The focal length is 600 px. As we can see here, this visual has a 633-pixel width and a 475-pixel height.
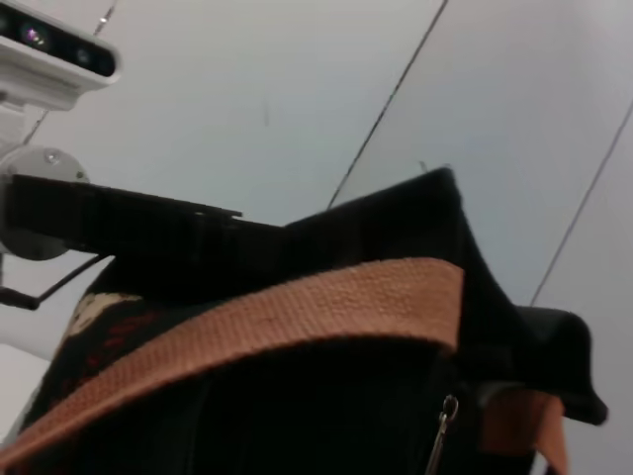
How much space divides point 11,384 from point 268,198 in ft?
1.318

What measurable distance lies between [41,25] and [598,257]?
1.849 ft

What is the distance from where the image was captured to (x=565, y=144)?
722mm

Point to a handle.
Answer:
(298, 317)

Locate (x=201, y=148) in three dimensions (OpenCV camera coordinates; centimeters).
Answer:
(-16.6, -12.2, 81.6)

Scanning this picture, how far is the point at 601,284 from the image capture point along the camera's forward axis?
2.019 feet

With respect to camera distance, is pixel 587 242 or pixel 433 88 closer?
pixel 587 242

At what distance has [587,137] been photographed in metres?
0.710

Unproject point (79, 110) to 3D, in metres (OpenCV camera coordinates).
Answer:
(-0.297, -0.157, 0.737)

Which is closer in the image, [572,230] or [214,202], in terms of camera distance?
[572,230]

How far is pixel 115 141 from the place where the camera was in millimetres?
762

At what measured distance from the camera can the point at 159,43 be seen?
76.6cm

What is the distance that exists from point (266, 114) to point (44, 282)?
0.366 meters

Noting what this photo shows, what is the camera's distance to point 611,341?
0.591 m

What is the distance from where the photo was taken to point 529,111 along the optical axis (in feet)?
2.544

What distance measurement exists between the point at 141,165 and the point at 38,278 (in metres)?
0.189

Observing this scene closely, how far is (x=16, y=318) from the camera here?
2.464 feet
